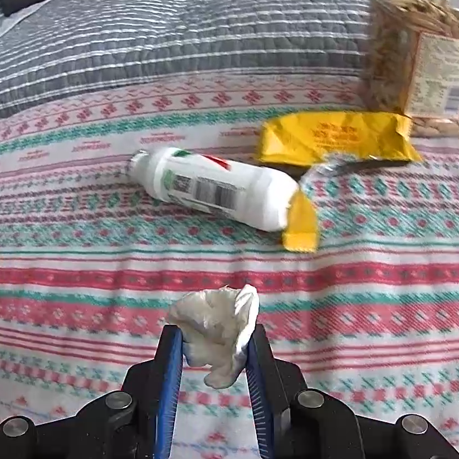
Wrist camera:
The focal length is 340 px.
Query: With an aperture of 5 centimetres, is the gripper wide enough for the white bottle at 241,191? Write 1 for yes and 0 for no.
Result: 1
Query: Suppose the tissue doesn't move. Would the white bottle have to travel farther from the camera or closer to the camera to reach it?
Result: closer
Query: When the tissue is moved to the yellow wrapper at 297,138, does it go right or left in the photo?
Result: right
Query: the move from the yellow wrapper at 297,138 to the white bottle at 241,191 in camera left/right, up/down, forward/back? [centimeters]
Result: left by 4.5, then down by 4.7, then back by 4.3
Query: which way does the tissue move in the image to get to the white bottle, up or down?
Result: up
